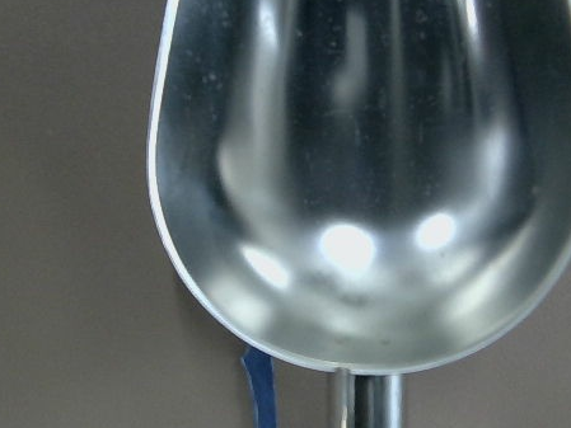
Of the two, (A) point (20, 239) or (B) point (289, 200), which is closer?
(B) point (289, 200)

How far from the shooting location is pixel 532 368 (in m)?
0.184

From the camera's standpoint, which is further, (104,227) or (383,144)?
(104,227)

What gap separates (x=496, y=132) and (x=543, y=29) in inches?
1.23

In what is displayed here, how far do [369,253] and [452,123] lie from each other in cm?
3.9

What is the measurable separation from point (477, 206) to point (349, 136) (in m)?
0.037

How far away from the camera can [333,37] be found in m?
0.151

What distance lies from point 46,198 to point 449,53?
0.123 meters

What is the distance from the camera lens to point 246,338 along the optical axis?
0.136 m

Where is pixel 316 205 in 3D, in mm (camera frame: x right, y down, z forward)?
(8, -2, 147)

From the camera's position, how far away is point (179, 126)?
0.482ft

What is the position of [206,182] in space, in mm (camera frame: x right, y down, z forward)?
(-19, -8, 147)

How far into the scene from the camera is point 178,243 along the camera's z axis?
0.468 ft

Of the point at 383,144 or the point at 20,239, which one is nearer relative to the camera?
the point at 383,144

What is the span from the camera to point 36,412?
0.628 ft

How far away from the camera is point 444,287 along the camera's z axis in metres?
0.140

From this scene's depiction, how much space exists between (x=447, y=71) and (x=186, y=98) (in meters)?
0.066

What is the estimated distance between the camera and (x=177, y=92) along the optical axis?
14.7 centimetres

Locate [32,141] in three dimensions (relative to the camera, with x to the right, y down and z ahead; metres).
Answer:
(-0.074, -0.021, 0.178)

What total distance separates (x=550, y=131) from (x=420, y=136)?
3.4 cm

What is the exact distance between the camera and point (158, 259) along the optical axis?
0.182 m
